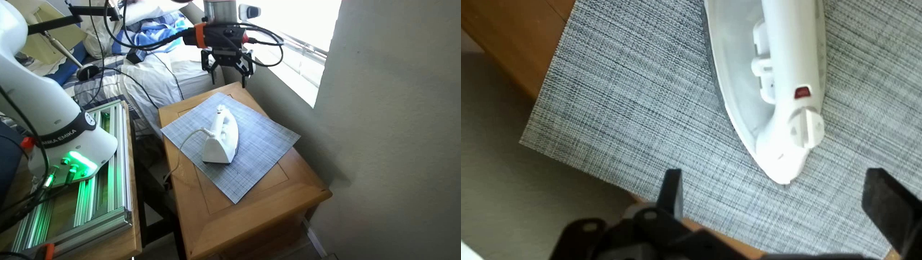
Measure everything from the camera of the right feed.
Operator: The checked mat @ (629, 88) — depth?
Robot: 0.364 metres
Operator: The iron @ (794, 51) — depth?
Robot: 0.231 metres
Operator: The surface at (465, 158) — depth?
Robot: 0.351 metres
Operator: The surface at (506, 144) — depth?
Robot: 0.397 metres
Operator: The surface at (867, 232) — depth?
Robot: 0.381 metres
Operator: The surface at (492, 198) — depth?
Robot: 0.342 metres
